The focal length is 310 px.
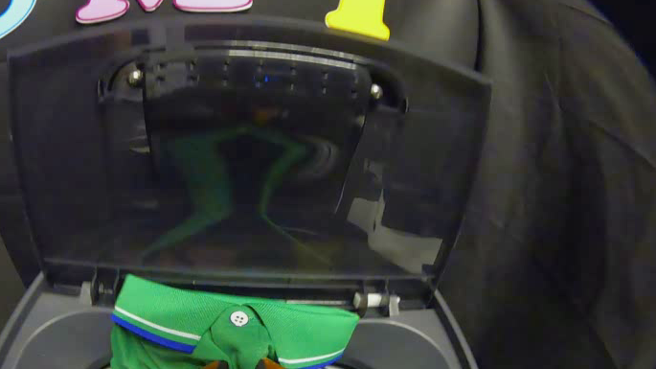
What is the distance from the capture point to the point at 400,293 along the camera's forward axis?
10.35 inches

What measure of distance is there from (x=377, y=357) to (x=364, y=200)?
162mm

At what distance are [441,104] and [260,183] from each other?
0.139m

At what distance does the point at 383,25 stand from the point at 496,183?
0.472 meters

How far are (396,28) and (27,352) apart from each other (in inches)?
33.94

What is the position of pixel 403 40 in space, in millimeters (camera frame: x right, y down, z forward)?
(201, -391, 658)

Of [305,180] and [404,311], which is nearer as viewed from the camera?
[305,180]

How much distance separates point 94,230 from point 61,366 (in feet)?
0.461

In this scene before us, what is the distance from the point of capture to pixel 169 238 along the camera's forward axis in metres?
0.194

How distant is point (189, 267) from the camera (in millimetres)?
204

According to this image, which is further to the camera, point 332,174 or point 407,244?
point 407,244

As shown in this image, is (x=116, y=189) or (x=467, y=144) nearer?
(x=116, y=189)

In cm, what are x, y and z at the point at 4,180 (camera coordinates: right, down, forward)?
(-68.7, -5.8, 41.5)

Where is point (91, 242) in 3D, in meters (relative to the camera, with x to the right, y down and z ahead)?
(-0.171, 0.043, 0.178)

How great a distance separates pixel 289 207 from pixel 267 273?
63 mm

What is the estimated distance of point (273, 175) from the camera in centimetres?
19.4

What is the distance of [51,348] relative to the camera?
0.135m

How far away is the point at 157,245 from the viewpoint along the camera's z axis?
19.3 cm

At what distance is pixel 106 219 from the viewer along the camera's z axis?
0.578ft

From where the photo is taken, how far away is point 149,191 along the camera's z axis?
0.584ft

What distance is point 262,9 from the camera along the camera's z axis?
0.533 m
